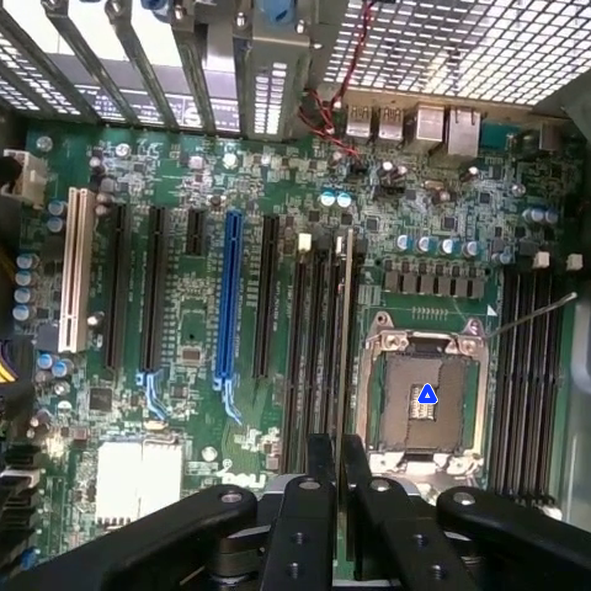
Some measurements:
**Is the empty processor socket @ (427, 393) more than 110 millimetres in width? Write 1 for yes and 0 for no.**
0

